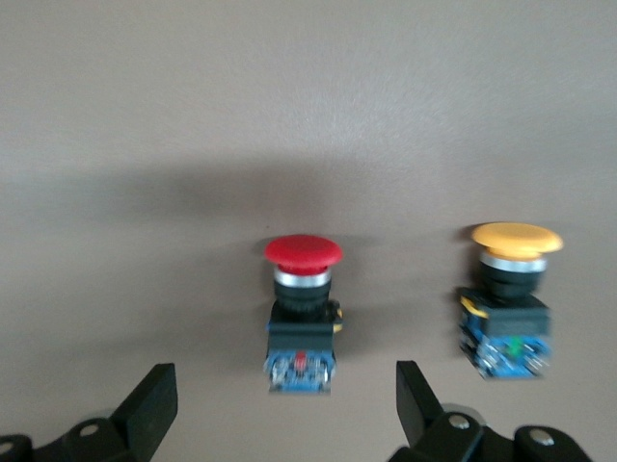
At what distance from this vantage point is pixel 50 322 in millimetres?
211

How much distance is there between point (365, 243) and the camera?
0.673 ft

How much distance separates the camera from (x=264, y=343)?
217mm

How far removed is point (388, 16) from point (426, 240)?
0.12m

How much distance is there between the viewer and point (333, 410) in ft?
0.74

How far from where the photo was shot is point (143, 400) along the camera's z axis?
120mm

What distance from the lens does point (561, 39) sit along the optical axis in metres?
0.18

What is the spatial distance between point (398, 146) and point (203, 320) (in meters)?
0.14

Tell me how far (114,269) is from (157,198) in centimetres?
4.8

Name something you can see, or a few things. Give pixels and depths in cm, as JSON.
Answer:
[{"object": "yellow-capped button", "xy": [513, 303], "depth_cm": 18.8}]

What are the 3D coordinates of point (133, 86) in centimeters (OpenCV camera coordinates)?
(-8.9, -7.3, 18.5)

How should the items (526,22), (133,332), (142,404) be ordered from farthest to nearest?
1. (133,332)
2. (526,22)
3. (142,404)

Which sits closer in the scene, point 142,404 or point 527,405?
point 142,404

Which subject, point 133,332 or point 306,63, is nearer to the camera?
point 306,63

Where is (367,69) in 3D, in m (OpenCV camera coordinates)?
(0.029, -0.082, 0.186)

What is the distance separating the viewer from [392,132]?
0.19 metres

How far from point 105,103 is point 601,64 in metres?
0.25

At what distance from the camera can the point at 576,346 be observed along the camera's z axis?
0.22 metres
